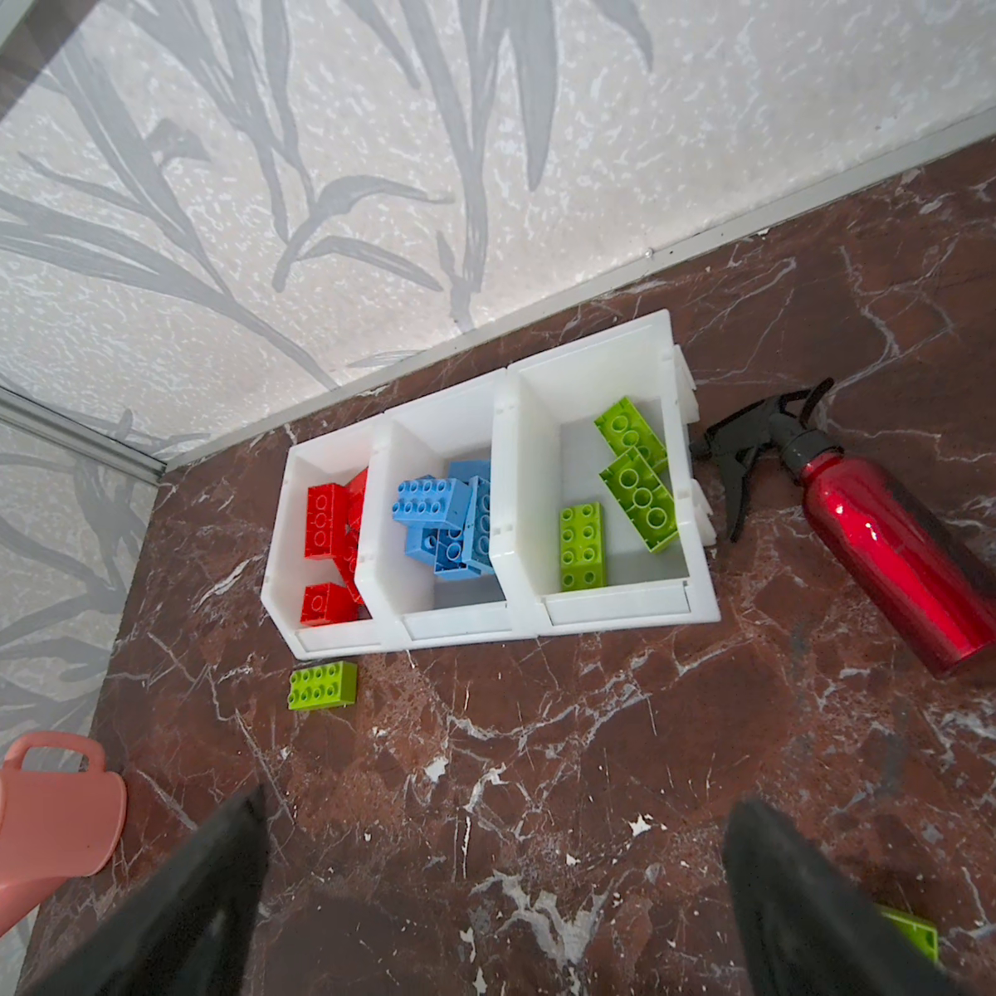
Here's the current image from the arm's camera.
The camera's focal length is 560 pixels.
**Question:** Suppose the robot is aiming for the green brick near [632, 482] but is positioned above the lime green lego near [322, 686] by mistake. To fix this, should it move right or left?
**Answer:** right

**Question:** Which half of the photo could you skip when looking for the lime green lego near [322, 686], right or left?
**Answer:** right

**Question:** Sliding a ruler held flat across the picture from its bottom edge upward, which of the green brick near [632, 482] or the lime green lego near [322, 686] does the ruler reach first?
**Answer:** the lime green lego

